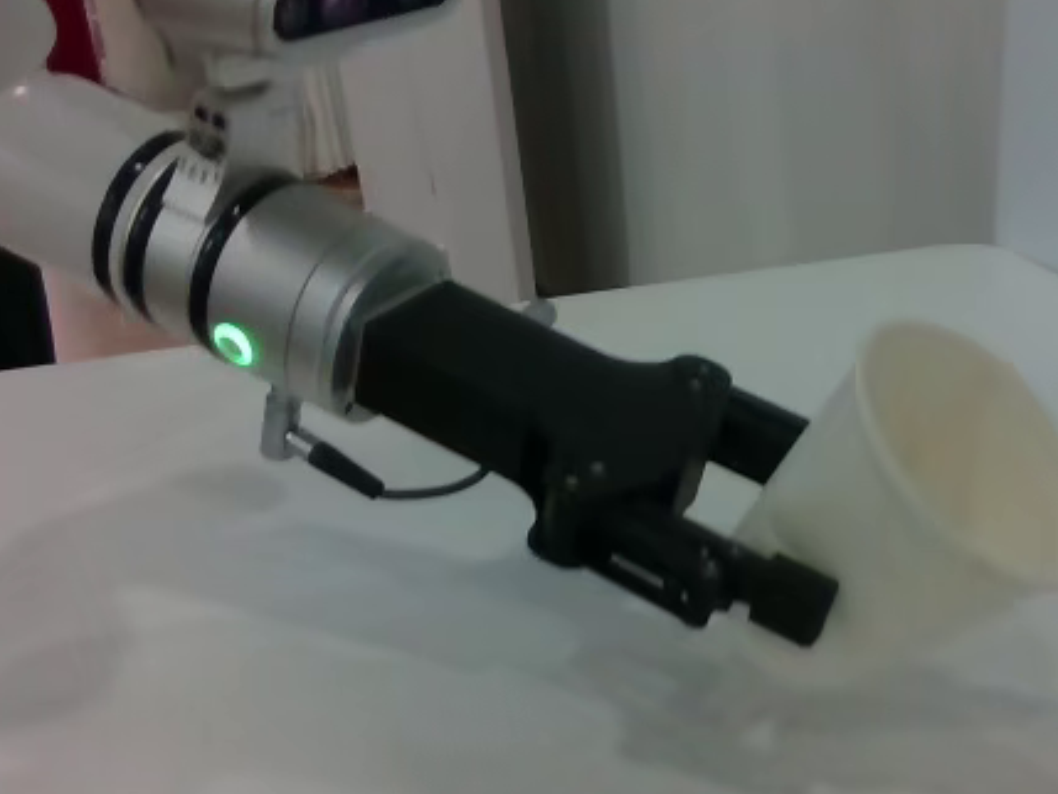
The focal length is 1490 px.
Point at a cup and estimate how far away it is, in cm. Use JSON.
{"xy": [864, 491], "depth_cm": 34.6}
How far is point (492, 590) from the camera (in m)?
0.50
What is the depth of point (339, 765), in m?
0.41
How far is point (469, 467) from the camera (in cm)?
58.8
